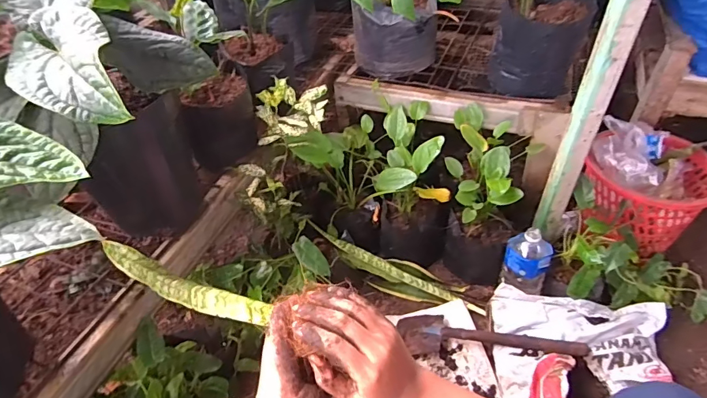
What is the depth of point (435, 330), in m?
0.885
